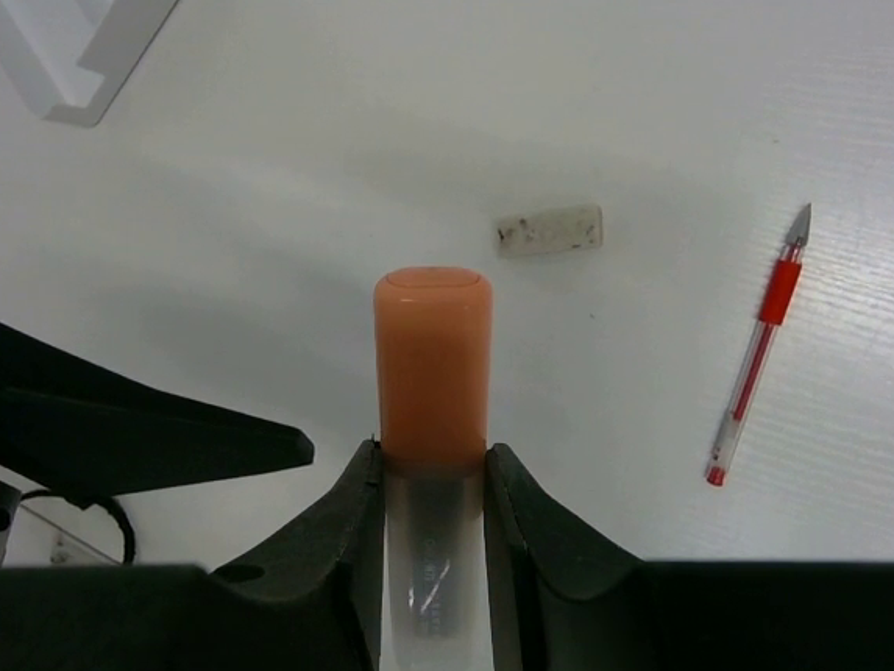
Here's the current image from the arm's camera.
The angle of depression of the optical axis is 65°.
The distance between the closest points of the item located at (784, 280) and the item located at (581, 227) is 7.8 cm.
